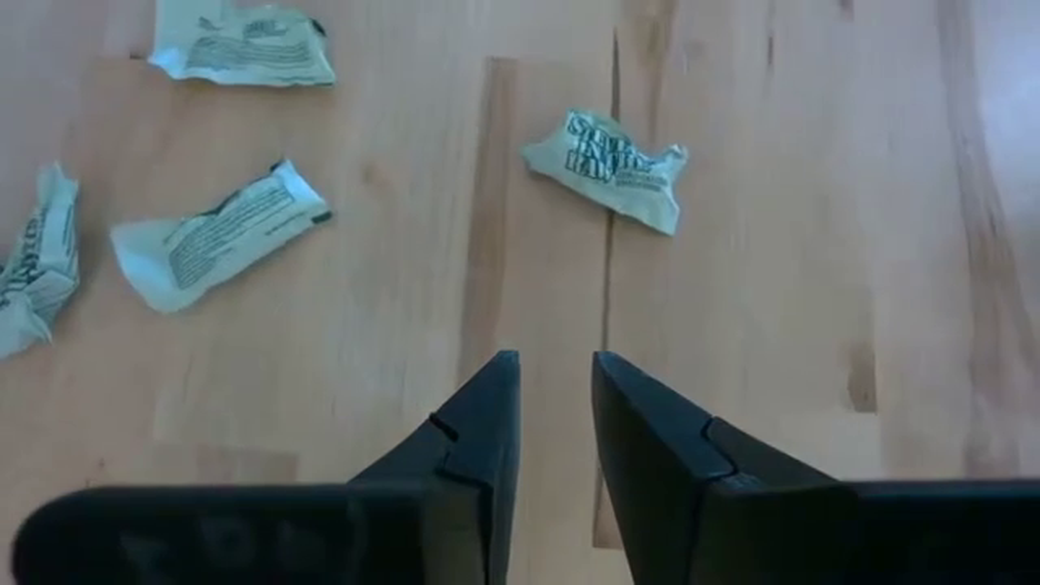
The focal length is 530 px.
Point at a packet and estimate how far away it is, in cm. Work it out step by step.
Pixel: (590, 156)
Edges: (594, 200), (624, 133)
Apparent span = √((624 − 594)² + (200 − 133)²) = 73 px
Physical span ≈ 2.4 cm
Depth = focal length × physical span ÷ apparent span = 530 × 2.4 ÷ 73 = 17.4 cm
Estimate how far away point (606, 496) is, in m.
0.154
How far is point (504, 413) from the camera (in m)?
0.078
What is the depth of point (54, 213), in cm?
15.3
